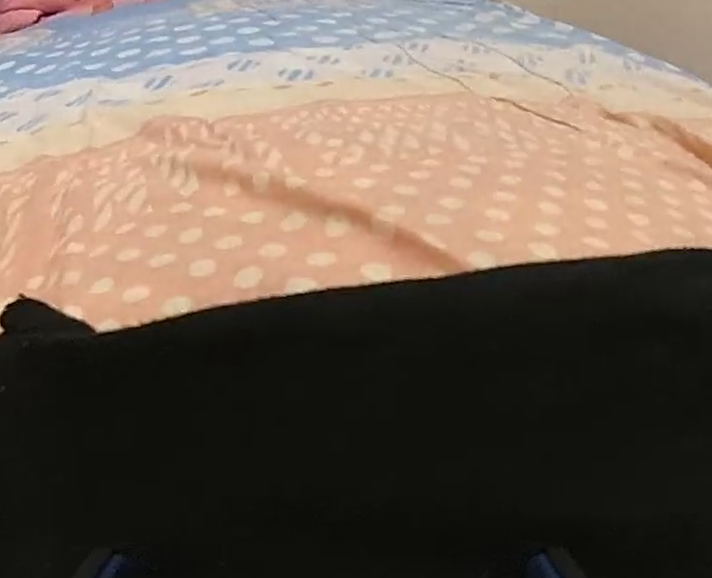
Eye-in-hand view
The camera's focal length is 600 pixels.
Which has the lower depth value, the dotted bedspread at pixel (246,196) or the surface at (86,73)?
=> Closer: the dotted bedspread at pixel (246,196)
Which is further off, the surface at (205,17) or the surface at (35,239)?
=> The surface at (205,17) is further away.
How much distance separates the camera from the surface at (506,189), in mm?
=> I'd estimate 247 millimetres.
